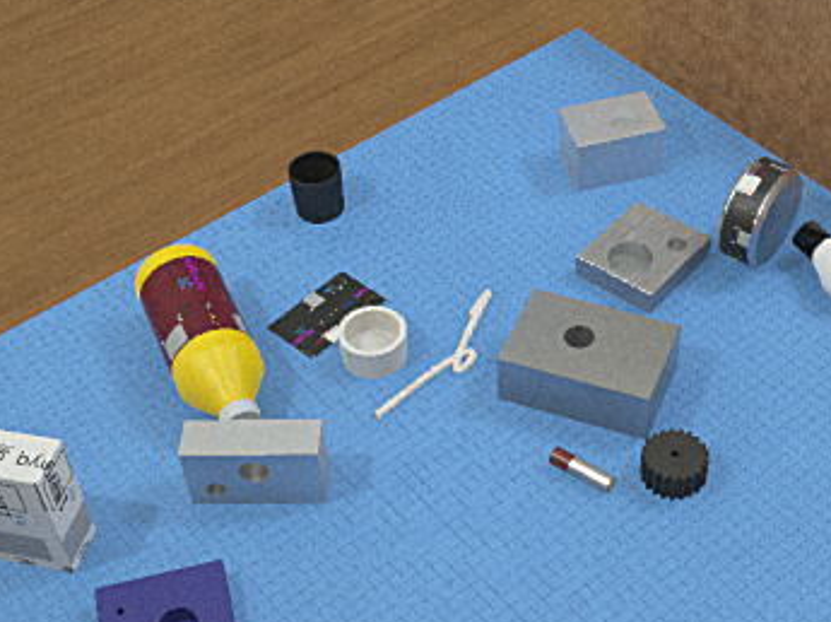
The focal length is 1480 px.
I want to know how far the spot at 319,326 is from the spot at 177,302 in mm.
123
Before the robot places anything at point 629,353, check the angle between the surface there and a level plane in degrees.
0
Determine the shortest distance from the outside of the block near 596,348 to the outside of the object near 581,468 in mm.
35
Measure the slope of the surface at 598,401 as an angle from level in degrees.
90
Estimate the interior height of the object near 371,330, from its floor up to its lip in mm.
21
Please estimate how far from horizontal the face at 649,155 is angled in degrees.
90
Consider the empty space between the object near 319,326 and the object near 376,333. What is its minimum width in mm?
8
